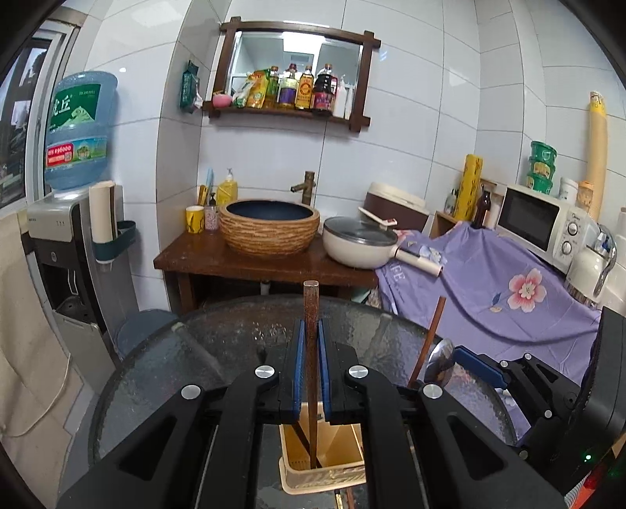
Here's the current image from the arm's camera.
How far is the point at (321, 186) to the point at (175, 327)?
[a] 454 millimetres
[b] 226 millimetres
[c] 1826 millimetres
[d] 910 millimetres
d
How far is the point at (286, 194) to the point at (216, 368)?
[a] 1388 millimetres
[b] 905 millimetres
b
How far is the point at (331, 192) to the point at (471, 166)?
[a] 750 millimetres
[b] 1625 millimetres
a
